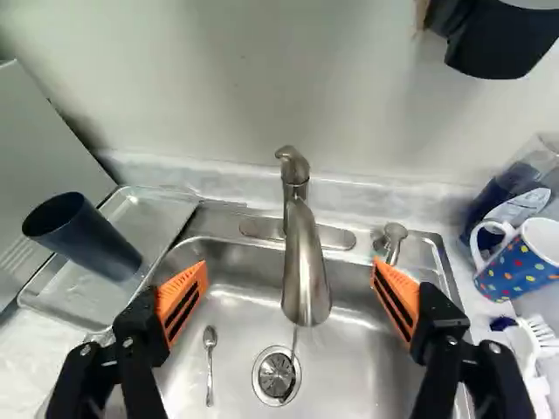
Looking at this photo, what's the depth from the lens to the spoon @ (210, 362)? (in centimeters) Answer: 48.3cm.
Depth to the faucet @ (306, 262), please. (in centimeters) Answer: 19.9cm.
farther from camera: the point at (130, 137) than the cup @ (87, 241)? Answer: Yes.
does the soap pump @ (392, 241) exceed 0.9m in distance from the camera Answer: No.
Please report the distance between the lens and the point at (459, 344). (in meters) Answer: 0.100m.
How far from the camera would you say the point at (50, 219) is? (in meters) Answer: 0.319m.
